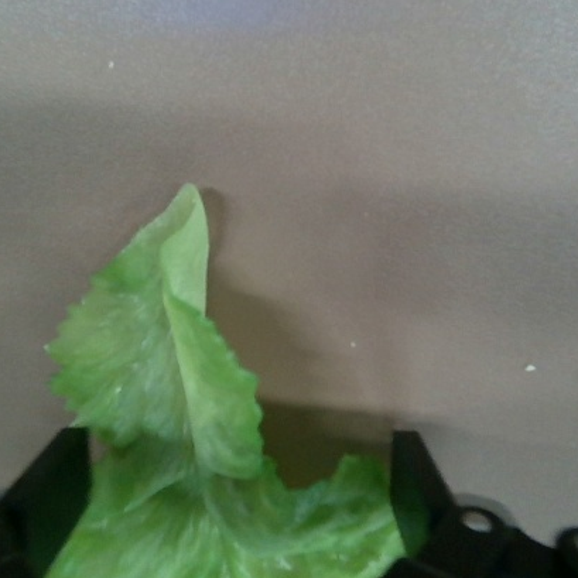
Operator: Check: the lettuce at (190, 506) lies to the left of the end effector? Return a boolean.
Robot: true
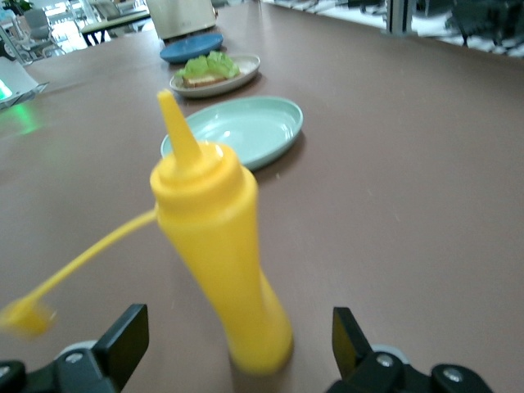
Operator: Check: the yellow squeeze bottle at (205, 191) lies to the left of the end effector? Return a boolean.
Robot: true
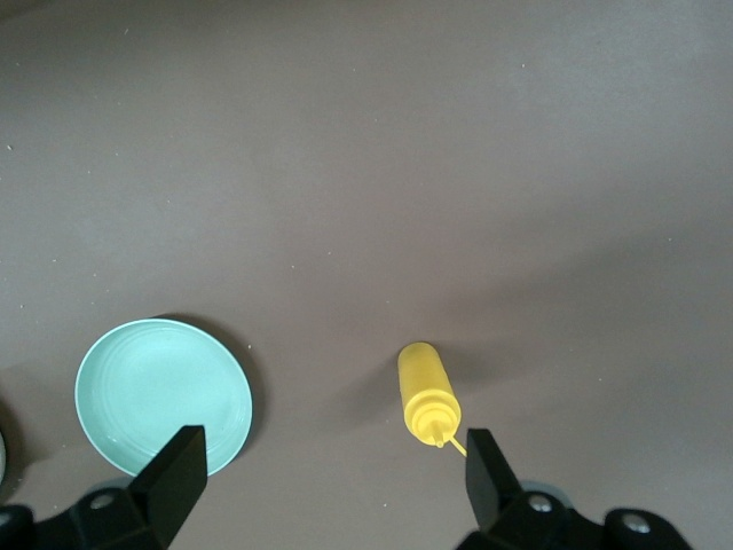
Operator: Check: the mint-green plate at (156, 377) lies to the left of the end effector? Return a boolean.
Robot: true
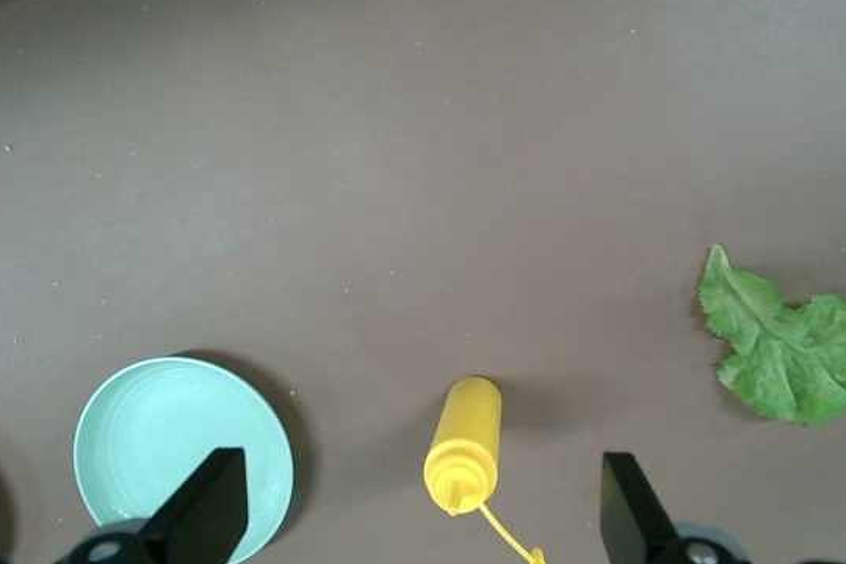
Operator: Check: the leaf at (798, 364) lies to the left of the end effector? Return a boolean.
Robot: false
